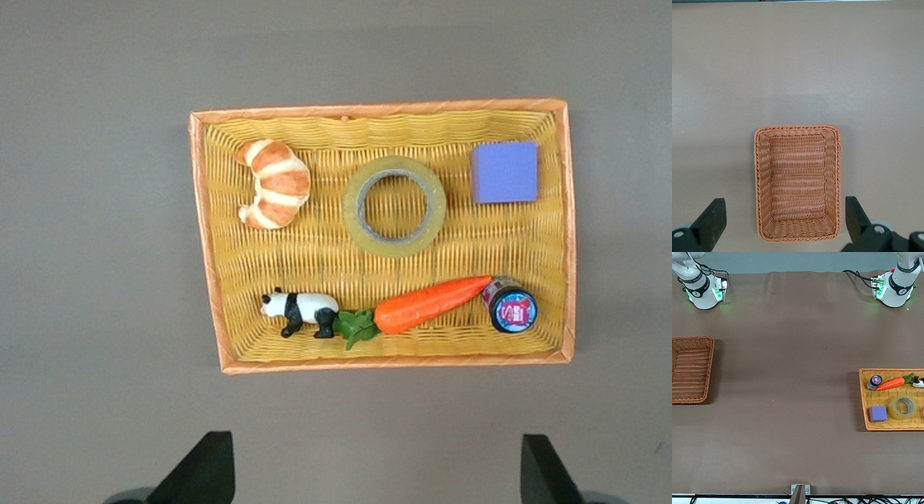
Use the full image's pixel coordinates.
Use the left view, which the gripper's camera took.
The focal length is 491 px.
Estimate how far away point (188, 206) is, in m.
0.585
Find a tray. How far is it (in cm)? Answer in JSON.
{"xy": [378, 362], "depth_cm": 54.7}
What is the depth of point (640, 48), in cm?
56.0
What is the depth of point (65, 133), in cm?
57.2
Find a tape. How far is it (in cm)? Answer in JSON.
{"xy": [352, 209], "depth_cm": 53.5}
